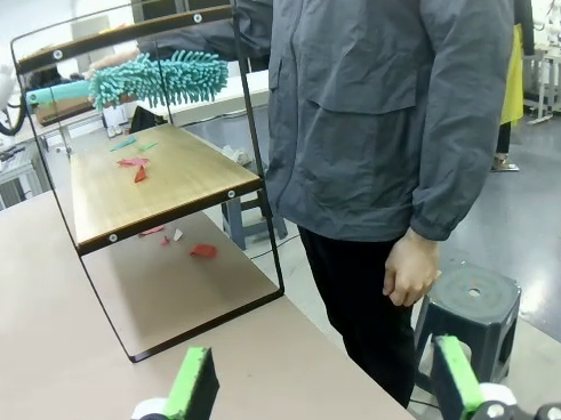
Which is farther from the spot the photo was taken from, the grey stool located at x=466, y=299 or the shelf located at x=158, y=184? grey stool
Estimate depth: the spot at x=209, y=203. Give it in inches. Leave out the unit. 17.3
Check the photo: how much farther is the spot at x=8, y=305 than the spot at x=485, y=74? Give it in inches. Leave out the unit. 7.6
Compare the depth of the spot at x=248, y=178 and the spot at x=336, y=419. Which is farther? spot at x=248, y=178
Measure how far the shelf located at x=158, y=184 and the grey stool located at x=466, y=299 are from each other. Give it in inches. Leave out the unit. 36.2
